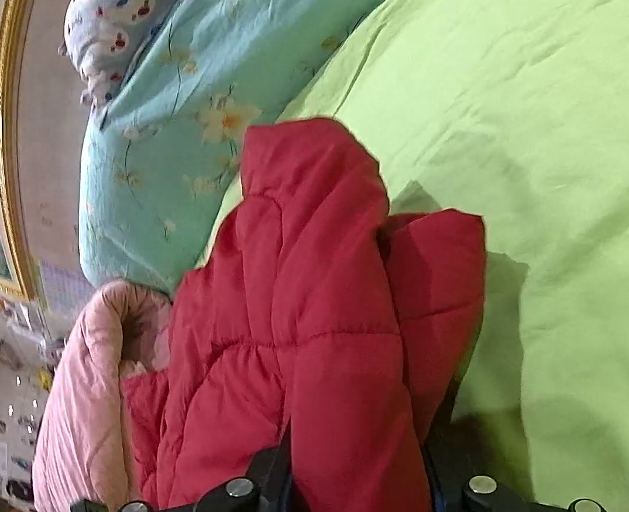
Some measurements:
Query: Is a pink quilt in the frame?
Result: Yes
Query: Which is closer: the surface at 382,442, the surface at 475,47?
Result: The surface at 382,442
